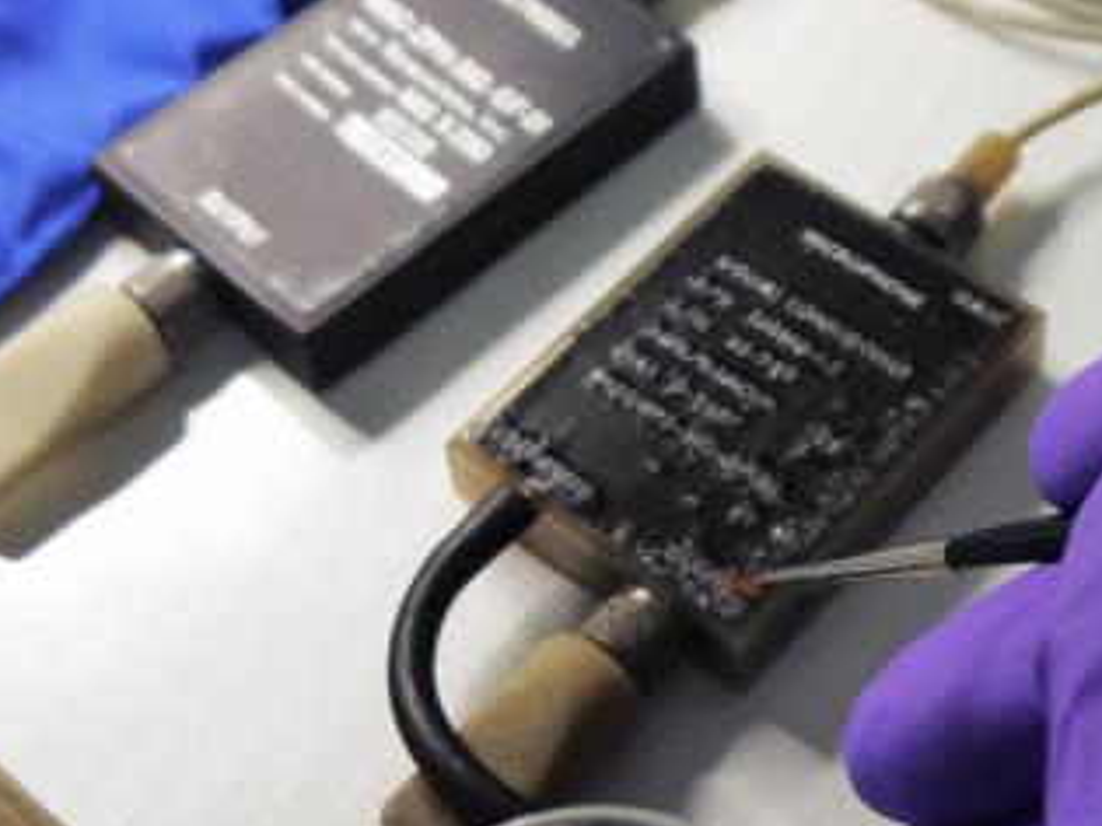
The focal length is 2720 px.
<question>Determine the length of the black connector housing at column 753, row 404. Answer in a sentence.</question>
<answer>The estimate for the length of the black connector housing at column 753, row 404 is 0.049 m.</answer>
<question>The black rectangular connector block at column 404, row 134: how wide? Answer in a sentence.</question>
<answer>From the image, the width of the black rectangular connector block at column 404, row 134 is estimated at 0.032 m.</answer>
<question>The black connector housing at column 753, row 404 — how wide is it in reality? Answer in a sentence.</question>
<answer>The physical width of the black connector housing at column 753, row 404 comes out to 0.034 m.</answer>
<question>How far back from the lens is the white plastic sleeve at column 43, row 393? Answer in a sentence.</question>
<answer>Relative to the camera, the white plastic sleeve at column 43, row 393 sits at a depth of 0.267 m.</answer>
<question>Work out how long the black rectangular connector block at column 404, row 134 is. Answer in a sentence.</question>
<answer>The maximum extent of the black rectangular connector block at column 404, row 134 is roughly 0.057 m.</answer>
